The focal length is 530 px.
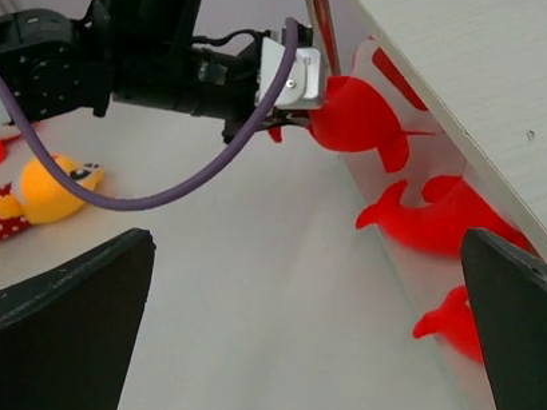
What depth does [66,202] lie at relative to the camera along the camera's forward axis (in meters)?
0.742

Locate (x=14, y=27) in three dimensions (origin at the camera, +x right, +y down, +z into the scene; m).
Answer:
(-0.180, -0.124, 0.370)

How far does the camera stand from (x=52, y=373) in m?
0.099

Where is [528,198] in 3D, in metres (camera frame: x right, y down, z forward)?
(0.099, -0.002, 0.196)

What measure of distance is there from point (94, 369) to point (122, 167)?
2.437 feet

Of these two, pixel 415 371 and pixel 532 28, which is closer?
pixel 532 28

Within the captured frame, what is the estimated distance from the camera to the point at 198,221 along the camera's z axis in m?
0.713

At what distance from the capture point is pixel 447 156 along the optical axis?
52.7cm

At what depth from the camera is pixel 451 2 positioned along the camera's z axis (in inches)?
11.70

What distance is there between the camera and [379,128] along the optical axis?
50.3cm

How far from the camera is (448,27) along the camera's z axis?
0.924ft

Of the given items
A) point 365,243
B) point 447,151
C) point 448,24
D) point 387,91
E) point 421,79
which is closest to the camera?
point 421,79

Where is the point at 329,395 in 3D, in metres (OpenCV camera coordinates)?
(0.055, 0.184, 0.517)

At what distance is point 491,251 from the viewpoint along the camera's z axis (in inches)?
4.83

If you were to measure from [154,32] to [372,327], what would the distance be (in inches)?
14.18

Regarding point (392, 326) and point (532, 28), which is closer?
point (532, 28)

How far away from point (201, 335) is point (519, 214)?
455 mm

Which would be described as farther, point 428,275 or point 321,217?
point 321,217

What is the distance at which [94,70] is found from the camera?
1.231 feet

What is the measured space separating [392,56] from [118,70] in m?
0.208

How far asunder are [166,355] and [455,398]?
303mm

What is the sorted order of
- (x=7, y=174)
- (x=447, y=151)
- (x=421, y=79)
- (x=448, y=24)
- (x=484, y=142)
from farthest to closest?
(x=7, y=174)
(x=447, y=151)
(x=448, y=24)
(x=421, y=79)
(x=484, y=142)

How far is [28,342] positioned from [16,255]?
731 millimetres
